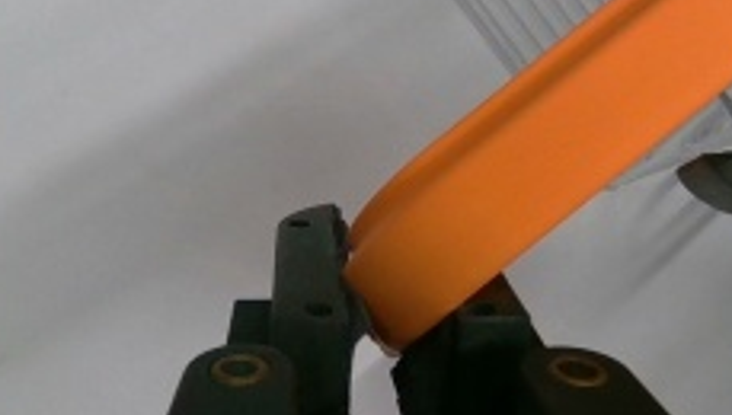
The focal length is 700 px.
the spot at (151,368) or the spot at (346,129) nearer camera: The spot at (151,368).
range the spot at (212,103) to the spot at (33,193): 6.8 centimeters.
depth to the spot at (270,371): 7.5 centimeters.
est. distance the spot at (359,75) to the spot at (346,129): 2.3 centimeters.
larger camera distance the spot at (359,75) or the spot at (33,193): The spot at (359,75).
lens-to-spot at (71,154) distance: 23.0 centimeters.
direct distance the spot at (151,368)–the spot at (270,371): 16.3 centimeters.
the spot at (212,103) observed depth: 25.0 centimeters.
